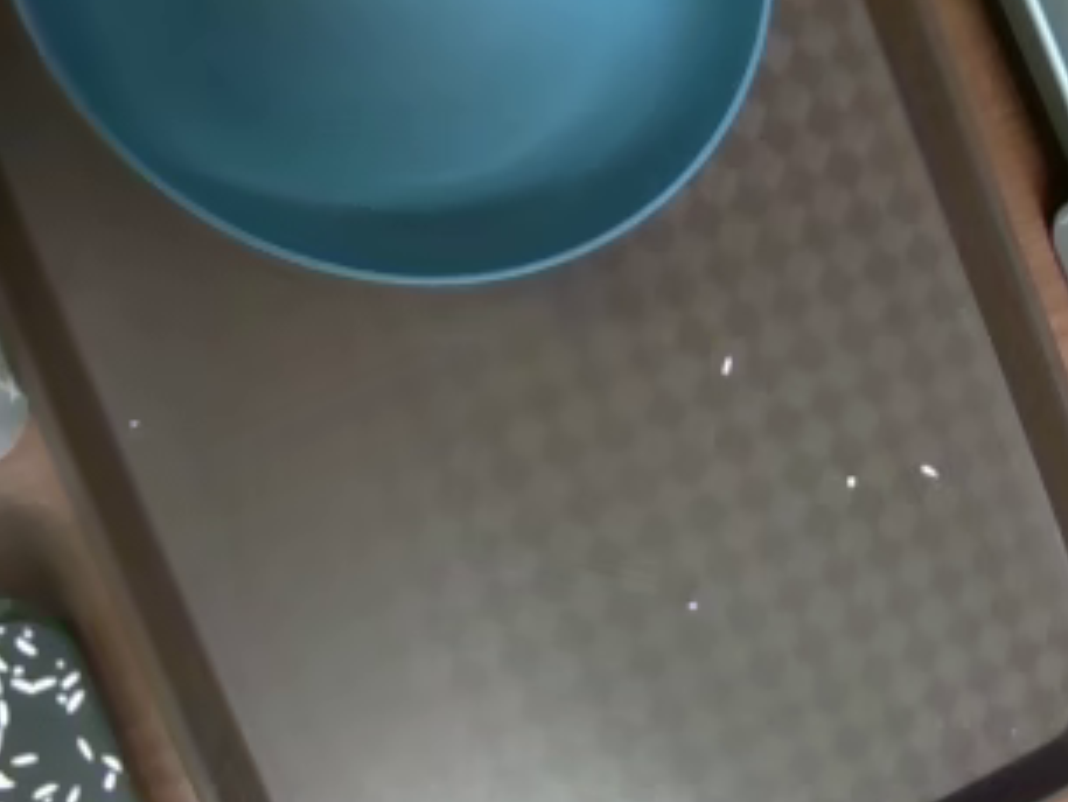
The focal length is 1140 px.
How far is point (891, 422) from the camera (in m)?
0.382
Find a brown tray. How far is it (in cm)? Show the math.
Position in the image: (628, 569)
Edges: (101, 518), (978, 173)
Span in pixels = sqrt((978 - 101)^2 + (518 - 173)^2) = 942 px
Real span ≈ 29.7 cm
Distance = focal length * real span / span in pixels = 1140 * 29.7 / 942 = 35.9 cm
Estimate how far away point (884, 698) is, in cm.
37.8
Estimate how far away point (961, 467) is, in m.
0.389
